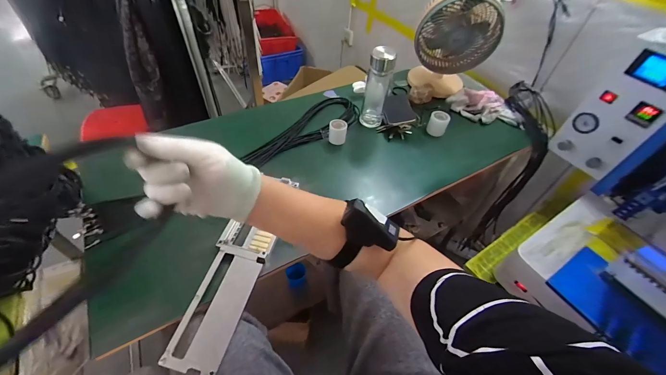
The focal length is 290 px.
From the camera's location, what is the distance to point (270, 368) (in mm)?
489

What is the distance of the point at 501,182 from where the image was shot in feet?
3.423

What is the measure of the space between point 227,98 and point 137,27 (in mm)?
1452

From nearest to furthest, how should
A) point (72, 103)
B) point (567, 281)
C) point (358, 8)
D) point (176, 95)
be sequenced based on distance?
1. point (567, 281)
2. point (176, 95)
3. point (358, 8)
4. point (72, 103)

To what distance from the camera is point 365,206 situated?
1.052ft

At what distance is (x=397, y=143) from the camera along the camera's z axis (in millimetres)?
812

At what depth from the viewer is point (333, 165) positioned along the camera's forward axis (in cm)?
79.0

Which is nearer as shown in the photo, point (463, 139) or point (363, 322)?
point (363, 322)

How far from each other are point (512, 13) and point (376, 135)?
0.792 m

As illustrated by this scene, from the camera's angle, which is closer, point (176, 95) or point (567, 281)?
point (567, 281)

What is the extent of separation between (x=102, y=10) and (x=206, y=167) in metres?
1.332

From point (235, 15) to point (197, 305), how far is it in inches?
43.20

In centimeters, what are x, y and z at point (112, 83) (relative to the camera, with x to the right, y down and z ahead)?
(-103.3, -48.4, 134.4)

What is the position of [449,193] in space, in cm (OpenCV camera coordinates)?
(51.1, 2.6, 126.6)

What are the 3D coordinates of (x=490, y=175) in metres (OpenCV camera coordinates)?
(0.589, -0.044, 1.072)

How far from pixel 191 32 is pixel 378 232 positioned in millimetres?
943

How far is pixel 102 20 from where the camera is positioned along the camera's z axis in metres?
1.158

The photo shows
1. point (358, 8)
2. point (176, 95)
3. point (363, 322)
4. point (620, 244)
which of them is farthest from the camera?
point (358, 8)

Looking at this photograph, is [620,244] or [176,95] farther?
[176,95]

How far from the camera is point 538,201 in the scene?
3.736ft

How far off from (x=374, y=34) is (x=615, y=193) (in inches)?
53.32

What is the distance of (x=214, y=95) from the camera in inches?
44.47

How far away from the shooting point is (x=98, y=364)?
742 millimetres
